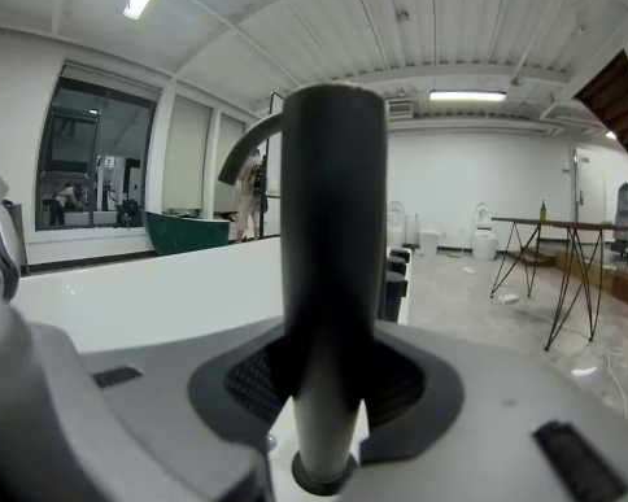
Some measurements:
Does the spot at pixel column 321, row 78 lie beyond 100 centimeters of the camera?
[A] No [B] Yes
B

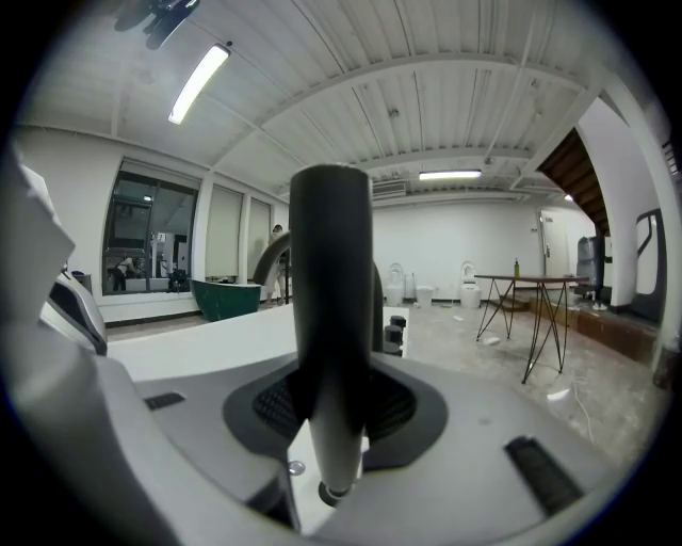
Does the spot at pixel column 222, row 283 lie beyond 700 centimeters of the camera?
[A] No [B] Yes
A

